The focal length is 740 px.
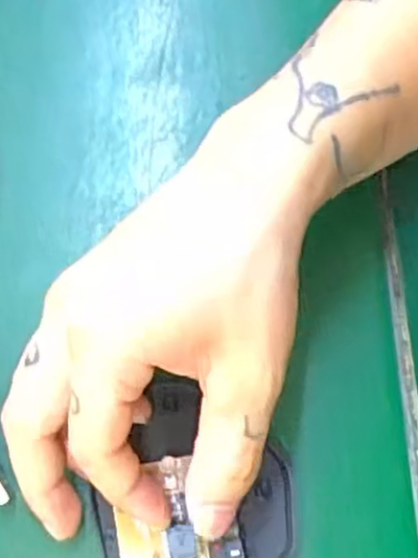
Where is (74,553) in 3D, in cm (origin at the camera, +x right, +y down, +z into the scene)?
(-5.0, 10.3, 27.6)

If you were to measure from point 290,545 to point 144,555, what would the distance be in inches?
2.12

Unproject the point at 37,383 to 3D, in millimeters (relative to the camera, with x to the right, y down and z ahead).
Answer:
(-58, 36, 252)

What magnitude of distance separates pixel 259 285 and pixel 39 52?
0.193 metres

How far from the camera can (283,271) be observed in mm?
243

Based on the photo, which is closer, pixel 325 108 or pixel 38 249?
pixel 325 108

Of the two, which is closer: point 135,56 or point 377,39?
point 377,39

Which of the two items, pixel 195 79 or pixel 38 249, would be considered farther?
pixel 195 79

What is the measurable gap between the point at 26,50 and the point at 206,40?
87mm

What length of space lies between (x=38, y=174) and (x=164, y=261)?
0.360 feet

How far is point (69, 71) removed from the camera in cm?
35.6

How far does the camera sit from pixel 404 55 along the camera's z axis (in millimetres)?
276

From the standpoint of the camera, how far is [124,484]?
0.250 m

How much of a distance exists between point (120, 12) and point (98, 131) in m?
0.066

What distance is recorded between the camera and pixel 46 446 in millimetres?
256

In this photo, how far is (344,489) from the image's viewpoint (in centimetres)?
28.2

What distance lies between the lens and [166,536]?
0.267 metres

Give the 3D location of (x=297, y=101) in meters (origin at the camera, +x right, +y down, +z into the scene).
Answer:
(0.031, -0.061, 0.261)

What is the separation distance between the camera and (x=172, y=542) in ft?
0.869

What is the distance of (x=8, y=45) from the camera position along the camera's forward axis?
0.363 meters

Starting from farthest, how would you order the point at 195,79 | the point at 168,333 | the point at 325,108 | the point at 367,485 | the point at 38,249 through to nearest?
the point at 195,79
the point at 38,249
the point at 367,485
the point at 325,108
the point at 168,333

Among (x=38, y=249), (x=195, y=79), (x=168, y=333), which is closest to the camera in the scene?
(x=168, y=333)

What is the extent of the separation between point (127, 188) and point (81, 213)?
2.3cm
